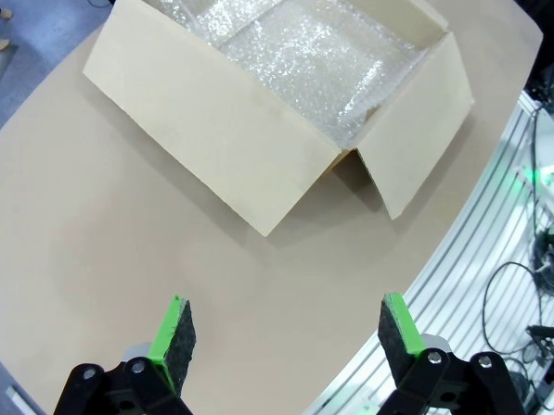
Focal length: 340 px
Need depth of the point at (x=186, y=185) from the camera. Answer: 40.1 cm
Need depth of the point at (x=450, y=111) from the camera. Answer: 39.6 cm
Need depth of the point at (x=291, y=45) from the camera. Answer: 43.4 cm
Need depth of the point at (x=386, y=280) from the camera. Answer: 41.0 cm
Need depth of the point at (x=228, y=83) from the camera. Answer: 33.0 cm
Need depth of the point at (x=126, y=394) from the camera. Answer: 9.1 cm
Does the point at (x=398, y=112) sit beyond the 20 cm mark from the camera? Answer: yes
